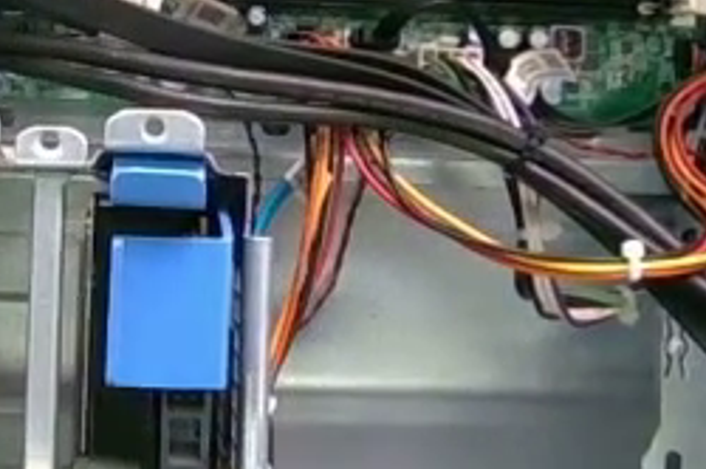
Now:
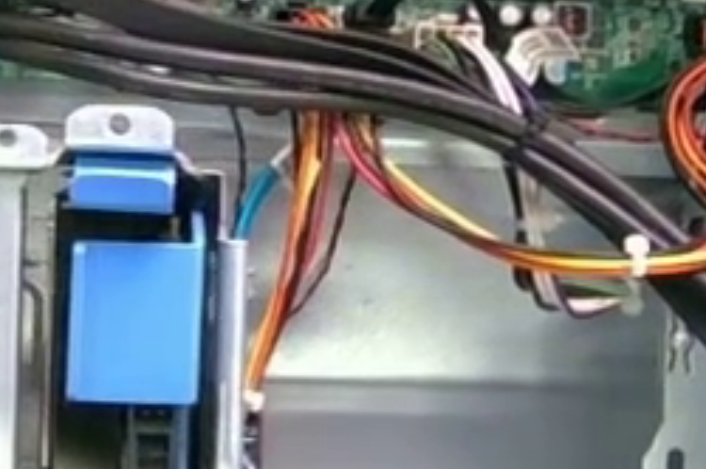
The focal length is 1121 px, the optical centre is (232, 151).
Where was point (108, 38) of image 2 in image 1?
[131, 55]
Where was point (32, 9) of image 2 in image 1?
[57, 30]
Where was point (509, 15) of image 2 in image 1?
[508, 38]
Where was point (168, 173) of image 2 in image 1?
[199, 173]
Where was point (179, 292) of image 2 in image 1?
[210, 283]
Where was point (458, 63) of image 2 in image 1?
[461, 82]
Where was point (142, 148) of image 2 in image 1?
[175, 149]
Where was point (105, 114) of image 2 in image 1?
[141, 117]
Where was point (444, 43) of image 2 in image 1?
[446, 64]
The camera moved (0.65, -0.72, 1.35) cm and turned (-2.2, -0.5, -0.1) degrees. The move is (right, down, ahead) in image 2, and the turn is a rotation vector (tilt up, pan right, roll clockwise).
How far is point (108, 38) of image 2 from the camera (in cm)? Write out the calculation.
Same point in image 1: (131, 55)
Lens distortion: small
With the camera's turn undone = (131, 55) rotated by (2.2, 0.5, 0.1) degrees = (141, 11)
Disparity in x = 141 − 108 = 33 px
Pixels from centre = 141 − 232 = -91 px
Depth = (focal length × move right − pixels from centre × move ahead) ÷ disparity = (1121 × 0.65 − (-91) × 1.35) ÷ 33 = (728.65 − (-122.85)) ÷ 33 = 851.5 ÷ 33 = 25.8 cm
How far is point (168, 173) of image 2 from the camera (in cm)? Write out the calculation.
Same point in image 1: (199, 173)
Lens distortion: small
With the camera's turn undone = (199, 173) rotated by (2.2, 0.5, 0.1) degrees = (209, 130)
Disparity in y = 130 − 173 = -43 px
Pixels from centre = 130 − 151 = -21 px
Depth = (focal length × move down − pixels from centre × move ahead) ÷ disparity = (1121 × (-0.72) − (-21) × 1.35) ÷ (-43) = (-807.12 − (-28.35)) ÷ (-43) = -778.77 ÷ (-43) = 18.1 cm
